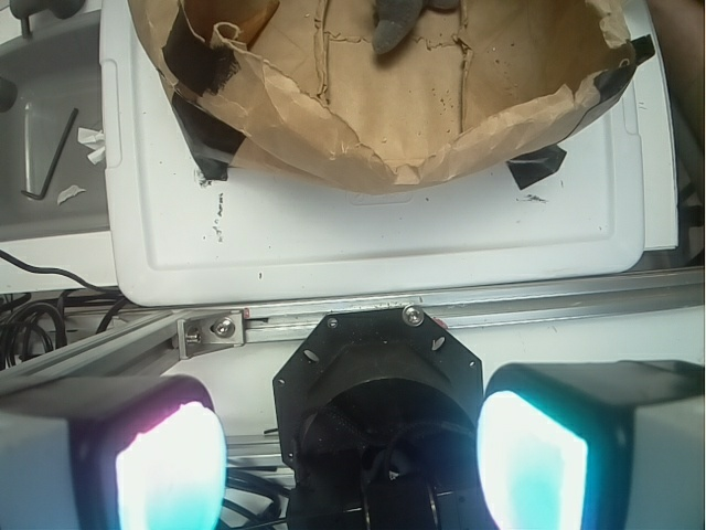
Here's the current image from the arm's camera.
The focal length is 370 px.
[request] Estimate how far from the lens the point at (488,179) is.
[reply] I'd estimate 28.3 cm.
